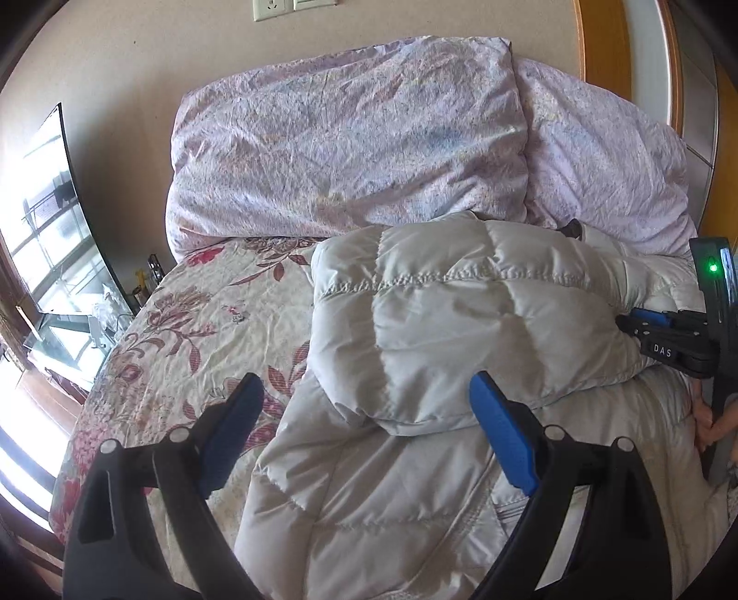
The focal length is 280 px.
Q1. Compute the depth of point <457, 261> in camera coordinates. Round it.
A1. Estimated at 21 cm.

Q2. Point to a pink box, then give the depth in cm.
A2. The camera can't see the pink box from here.

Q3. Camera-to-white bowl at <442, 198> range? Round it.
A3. I can't see the white bowl here.

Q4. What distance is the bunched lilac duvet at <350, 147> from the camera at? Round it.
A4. Roughly 37 cm from the viewpoint.

